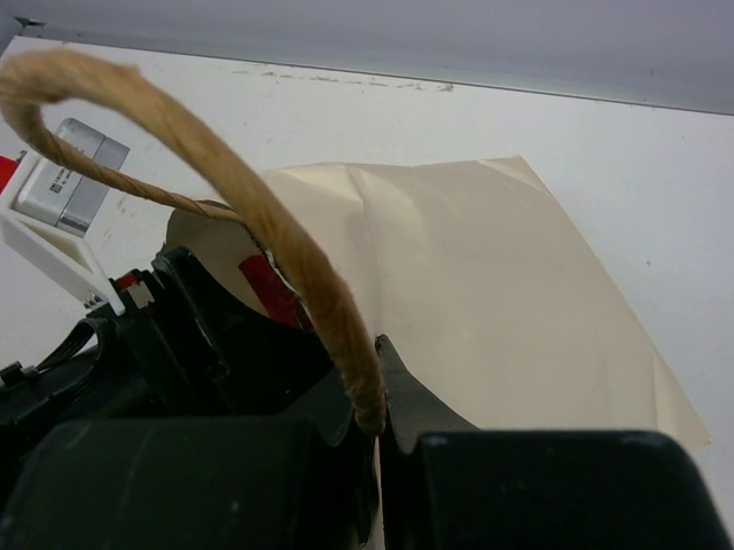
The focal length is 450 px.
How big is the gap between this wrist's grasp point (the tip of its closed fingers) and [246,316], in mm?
63

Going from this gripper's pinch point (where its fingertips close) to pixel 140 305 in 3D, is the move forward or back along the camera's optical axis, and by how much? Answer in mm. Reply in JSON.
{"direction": "forward", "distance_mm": 21}

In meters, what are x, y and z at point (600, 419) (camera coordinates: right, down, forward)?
(0.184, 0.113, 0.366)

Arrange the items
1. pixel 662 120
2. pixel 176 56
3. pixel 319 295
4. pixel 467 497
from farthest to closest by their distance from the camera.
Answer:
pixel 176 56
pixel 662 120
pixel 319 295
pixel 467 497

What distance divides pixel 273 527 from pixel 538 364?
1.254 ft

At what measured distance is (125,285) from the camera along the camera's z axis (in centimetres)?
17.1

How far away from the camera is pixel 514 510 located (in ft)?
0.101

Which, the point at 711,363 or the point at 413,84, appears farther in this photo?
the point at 413,84

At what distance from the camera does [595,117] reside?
50.6 cm

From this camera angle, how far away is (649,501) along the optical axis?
0.102 feet

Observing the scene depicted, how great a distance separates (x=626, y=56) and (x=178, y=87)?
1.813ft

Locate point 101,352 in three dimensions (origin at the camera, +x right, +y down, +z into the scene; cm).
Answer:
(-10.4, 2.7, 16.9)

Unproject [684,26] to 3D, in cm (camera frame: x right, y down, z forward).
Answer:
(31.4, -26.1, 45.5)

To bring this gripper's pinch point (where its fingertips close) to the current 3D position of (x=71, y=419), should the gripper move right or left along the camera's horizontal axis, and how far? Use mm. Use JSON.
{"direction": "left", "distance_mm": 109}

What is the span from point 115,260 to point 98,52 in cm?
34.5

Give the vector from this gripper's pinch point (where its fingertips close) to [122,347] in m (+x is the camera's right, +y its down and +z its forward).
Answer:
(-0.096, 0.007, 0.023)

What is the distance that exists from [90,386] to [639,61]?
1.962ft

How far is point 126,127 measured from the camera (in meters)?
0.579

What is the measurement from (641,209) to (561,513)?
51.3cm

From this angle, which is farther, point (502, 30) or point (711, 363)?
point (502, 30)

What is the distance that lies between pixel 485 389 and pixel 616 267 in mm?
195

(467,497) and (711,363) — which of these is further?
(711,363)

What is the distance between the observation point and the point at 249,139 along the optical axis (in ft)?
1.806

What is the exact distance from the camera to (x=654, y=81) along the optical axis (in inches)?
20.15

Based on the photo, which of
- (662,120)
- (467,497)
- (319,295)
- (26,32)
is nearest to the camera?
(467,497)

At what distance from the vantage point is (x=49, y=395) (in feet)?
0.519

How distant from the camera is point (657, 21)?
1.500 ft
